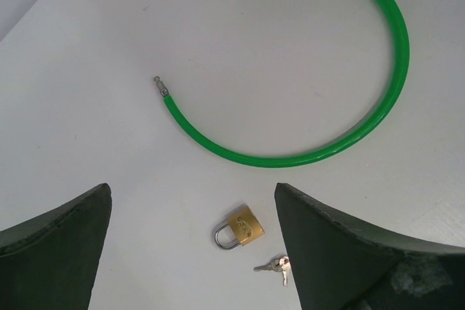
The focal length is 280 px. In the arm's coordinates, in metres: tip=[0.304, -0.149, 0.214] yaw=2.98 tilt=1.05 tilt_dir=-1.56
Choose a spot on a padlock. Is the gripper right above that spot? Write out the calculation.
Padlock: at (246, 225)
Spot straight below the gripper: (243, 192)
Error right in the picture ≈ 0.003 m
Error up in the picture ≈ -0.037 m
Picture right, in the arm's axes = (cos(yaw), sin(yaw)) = (cos(2.98), sin(2.98)) = (-0.987, 0.161)
Picture up, in the arm's axes = (-sin(yaw), cos(yaw)) = (-0.161, -0.987)
Move = error right × picture right + error up × picture up = 0.003 × (-0.987, 0.161) + (-0.037) × (-0.161, -0.987) = (0.003, 0.037) m
Goal = tip + move = (0.304, -0.149) + (0.003, 0.037) = (0.307, -0.112) m
Length of the move = √(0.003² + 0.037²) = 0.037 m
Lined up (within 0.02 m)? 0.037 ≥ 0.02, so no
